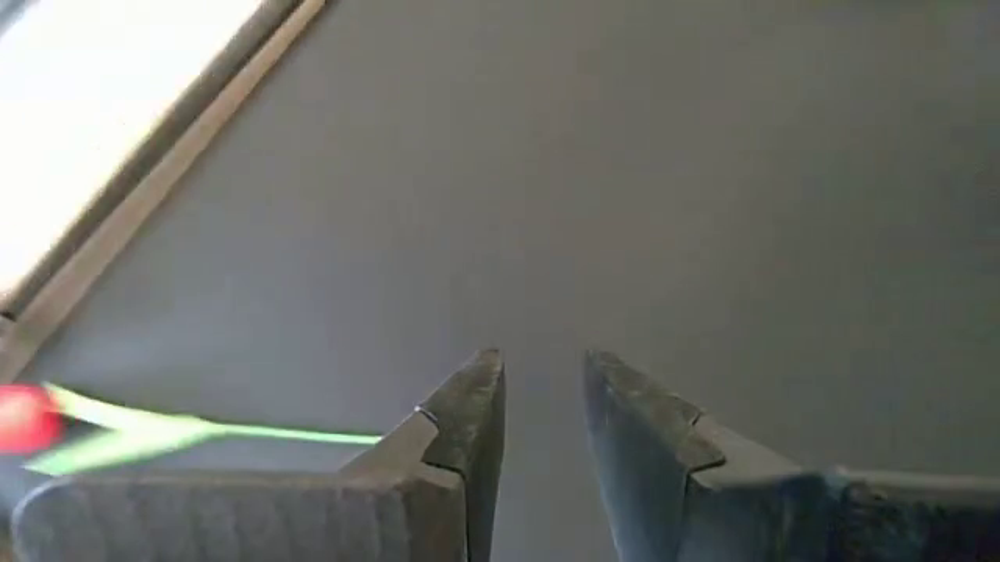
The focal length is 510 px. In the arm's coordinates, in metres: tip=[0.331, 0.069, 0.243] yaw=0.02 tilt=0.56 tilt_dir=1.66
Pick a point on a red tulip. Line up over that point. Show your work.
Red tulip: at (28, 411)
Spot straight below the gripper: (535, 388)
Error right in the image ≈ -0.357 m
Error up in the image ≈ -0.016 m
Image right, in the arm's axes = (cos(yaw), sin(yaw)) = (cos(0.02), sin(0.02)) = (1.000, 0.020)
Image up, in the arm's axes = (-sin(yaw), cos(yaw)) = (-0.020, 1.000)
Move = error right × image right + error up × image up = -0.357 × (1.000, 0.020) + (-0.016) × (-0.020, 1.000) = (-0.357, -0.023) m
Target = tip + move = (0.331, 0.069) + (-0.357, -0.023) = (-0.026, 0.046) m
Distance to move = √((-0.357)² + (-0.023)²) = 0.358 m
Lined up to begin with (within 0.02 m)? 0.358 ≥ 0.02, so no
